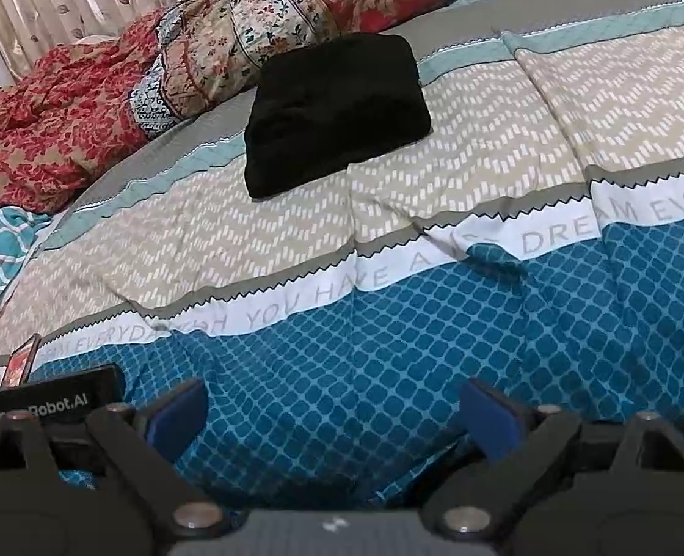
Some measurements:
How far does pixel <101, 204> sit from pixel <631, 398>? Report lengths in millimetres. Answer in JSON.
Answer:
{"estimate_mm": 801}
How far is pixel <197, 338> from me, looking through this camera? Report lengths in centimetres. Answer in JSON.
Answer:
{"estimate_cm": 33.9}
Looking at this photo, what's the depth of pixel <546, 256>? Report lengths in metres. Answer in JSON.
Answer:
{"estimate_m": 0.260}
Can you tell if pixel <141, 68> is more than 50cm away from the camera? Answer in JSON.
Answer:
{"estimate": true}
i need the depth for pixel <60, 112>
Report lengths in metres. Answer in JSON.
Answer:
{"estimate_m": 0.937}
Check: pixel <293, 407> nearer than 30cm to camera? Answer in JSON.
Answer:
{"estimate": true}
